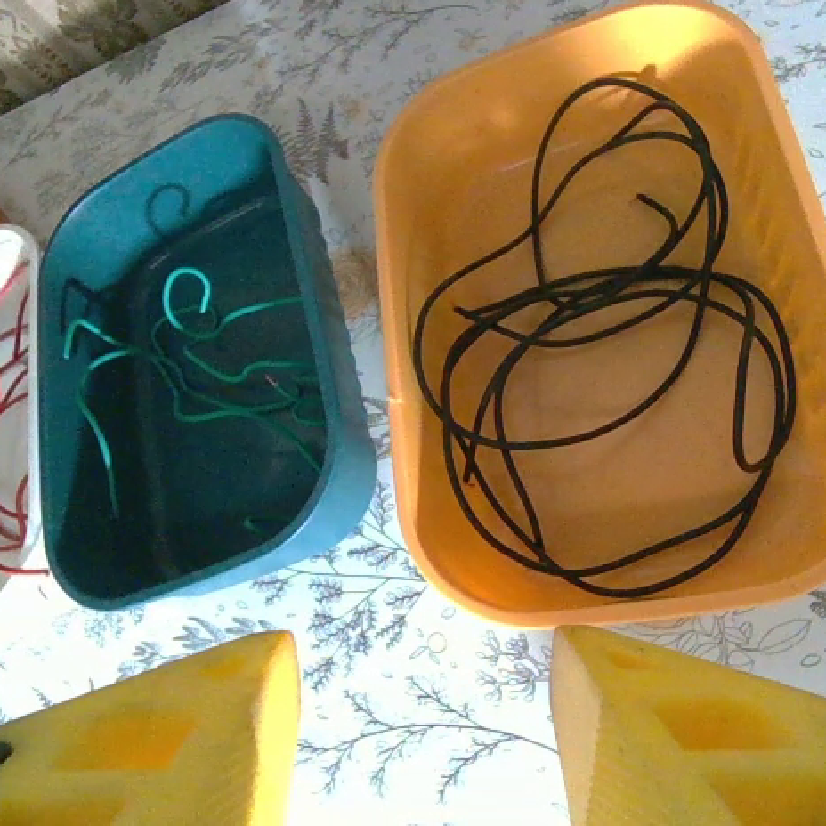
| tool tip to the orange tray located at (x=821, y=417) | 22.4 centimetres |
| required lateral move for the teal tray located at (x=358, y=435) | left |
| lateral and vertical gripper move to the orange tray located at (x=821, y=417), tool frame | right 15.1 centimetres, down 4.3 centimetres |
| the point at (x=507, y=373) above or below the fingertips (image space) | above |
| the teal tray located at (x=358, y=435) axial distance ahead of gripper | 20.7 centimetres |
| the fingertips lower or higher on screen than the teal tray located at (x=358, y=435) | lower |
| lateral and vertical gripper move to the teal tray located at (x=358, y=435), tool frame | left 2.5 centimetres, down 7.5 centimetres |
